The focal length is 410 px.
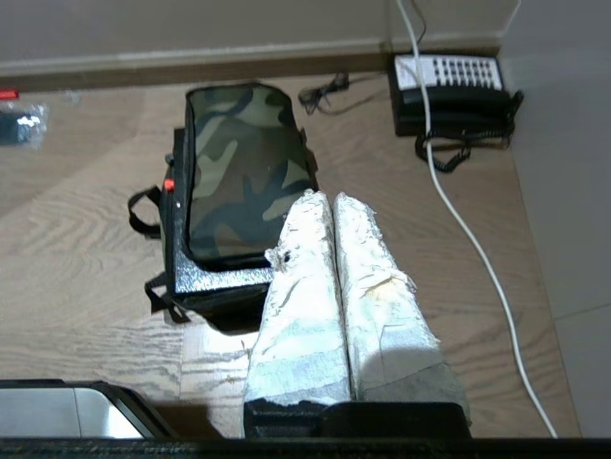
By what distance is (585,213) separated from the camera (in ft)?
1.912

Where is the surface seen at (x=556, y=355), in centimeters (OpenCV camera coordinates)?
(39.8, 20.0, 65.6)

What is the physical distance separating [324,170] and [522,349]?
450 millimetres

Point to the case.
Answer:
(217, 281)

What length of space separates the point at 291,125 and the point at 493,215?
0.393m

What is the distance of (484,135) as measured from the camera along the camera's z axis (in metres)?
0.764

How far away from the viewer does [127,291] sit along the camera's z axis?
2.318ft

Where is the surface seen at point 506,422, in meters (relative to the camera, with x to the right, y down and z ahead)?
(0.305, 0.292, 0.625)

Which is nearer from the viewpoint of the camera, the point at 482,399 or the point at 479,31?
the point at 482,399

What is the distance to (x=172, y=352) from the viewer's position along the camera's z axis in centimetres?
66.8

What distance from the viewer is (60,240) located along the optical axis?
0.745m

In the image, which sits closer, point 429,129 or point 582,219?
point 582,219

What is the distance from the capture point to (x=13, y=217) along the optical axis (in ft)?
2.510

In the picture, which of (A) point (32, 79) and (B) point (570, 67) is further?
(A) point (32, 79)

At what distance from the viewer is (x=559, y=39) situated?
62.1 centimetres

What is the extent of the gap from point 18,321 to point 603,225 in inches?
36.03

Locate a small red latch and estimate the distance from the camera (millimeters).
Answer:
(169,185), 625 millimeters

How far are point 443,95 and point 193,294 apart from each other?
0.548 meters

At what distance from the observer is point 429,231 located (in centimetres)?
73.3
